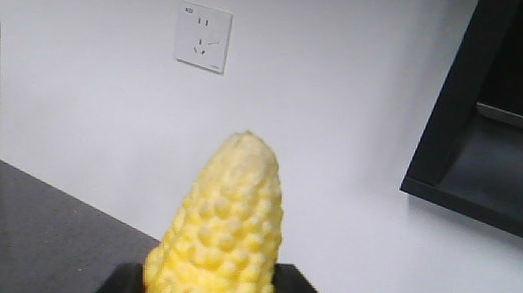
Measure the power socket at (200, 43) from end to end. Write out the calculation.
Actual span ~ 8.6 cm
Endpoints: (197, 65), (206, 7)
Apparent span = sqrt((206 - 197)**2 + (65 - 7)**2) = 59 px
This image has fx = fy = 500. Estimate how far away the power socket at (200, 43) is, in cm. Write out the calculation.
Distance from the camera = focal length * actual span / apparent span = 500 * 8.6 / 59 = 72.9 cm
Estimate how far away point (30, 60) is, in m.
0.958
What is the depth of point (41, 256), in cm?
87.5
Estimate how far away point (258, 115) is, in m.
0.751
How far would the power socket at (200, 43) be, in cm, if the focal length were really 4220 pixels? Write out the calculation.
Distance from the camera = focal length * actual span / apparent span = 4220 * 8.6 / 59 = 615.1 cm
